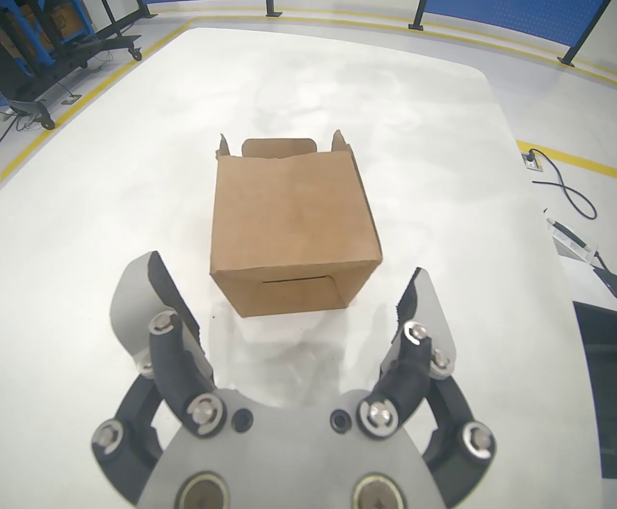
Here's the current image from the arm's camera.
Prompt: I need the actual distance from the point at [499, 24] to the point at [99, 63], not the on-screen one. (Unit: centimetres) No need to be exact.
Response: 364

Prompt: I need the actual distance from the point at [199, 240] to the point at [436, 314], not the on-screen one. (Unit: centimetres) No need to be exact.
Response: 18

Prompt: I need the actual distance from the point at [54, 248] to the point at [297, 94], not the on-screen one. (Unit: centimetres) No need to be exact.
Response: 34

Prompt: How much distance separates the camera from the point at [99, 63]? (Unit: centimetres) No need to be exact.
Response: 182

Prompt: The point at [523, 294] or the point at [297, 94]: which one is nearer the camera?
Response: point at [523, 294]

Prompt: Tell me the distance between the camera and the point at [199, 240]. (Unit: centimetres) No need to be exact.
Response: 20

